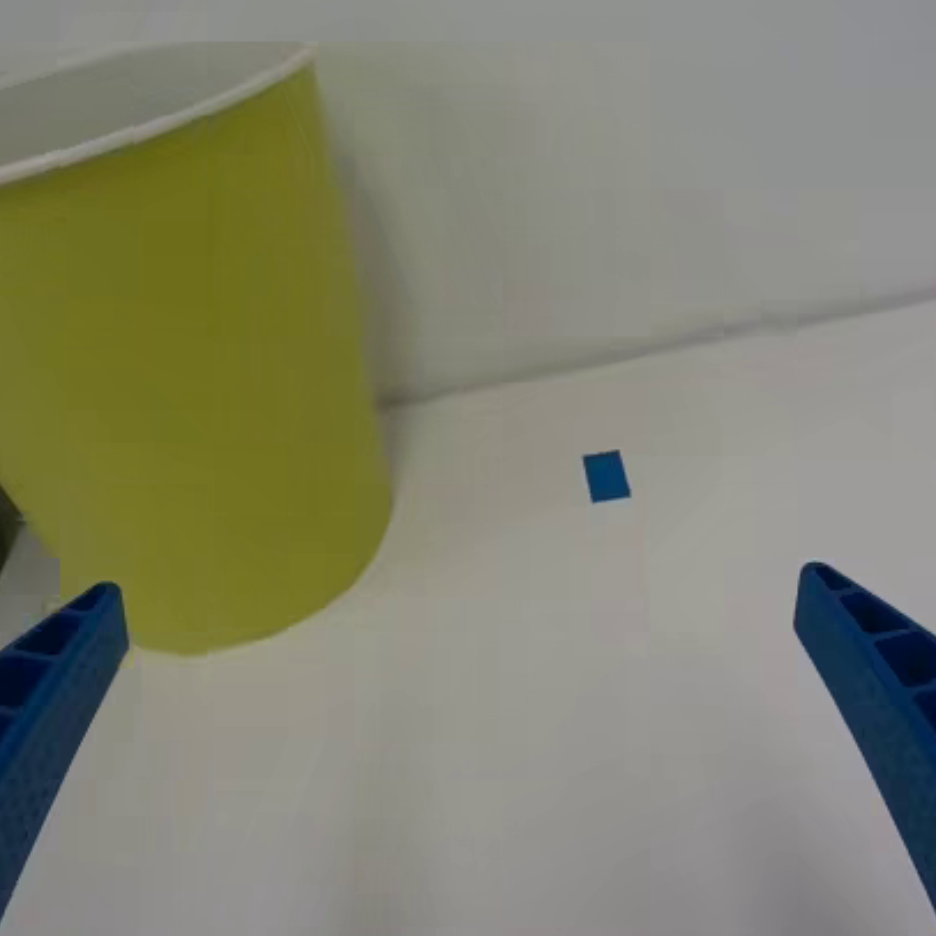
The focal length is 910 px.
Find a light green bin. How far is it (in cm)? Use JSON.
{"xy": [155, 351], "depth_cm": 32.1}
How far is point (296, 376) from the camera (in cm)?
36.2
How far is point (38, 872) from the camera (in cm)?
32.0
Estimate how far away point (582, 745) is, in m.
0.323
